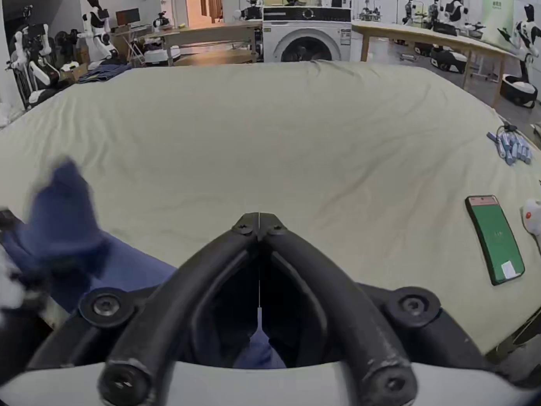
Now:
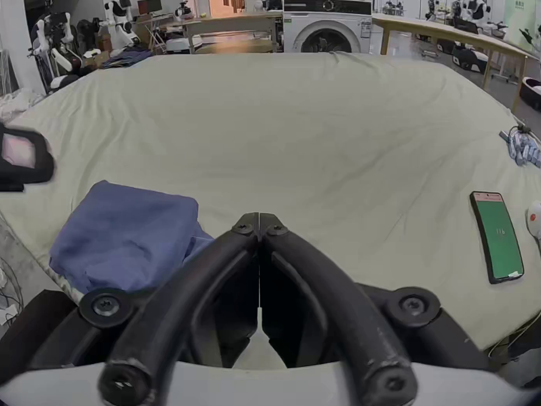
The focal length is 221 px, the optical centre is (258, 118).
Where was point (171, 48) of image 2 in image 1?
[149, 59]
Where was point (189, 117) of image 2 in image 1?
[171, 134]
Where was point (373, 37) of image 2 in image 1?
[352, 43]
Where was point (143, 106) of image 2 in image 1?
[122, 123]
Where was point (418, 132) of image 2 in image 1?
[407, 139]
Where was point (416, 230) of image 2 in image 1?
[415, 240]
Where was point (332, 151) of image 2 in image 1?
[323, 165]
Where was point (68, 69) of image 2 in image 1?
[46, 83]
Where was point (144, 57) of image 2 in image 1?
[122, 70]
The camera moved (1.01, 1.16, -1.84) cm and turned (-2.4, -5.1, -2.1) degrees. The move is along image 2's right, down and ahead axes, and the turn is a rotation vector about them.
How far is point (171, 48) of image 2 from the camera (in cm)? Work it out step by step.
Match in image 1: (149, 59)
Lens distortion: too large to triangulate
Estimated depth ≈ 381.0 cm
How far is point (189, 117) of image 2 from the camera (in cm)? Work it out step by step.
Match in image 1: (171, 134)
Lens distortion: small
Without the rotation = (171, 134) rotated by (2.4, 5.1, 2.1) degrees = (193, 122)
Shift in y = 122 - 117 = 5 px, too small to triangulate
Estimated depth ≈ 51.2 cm
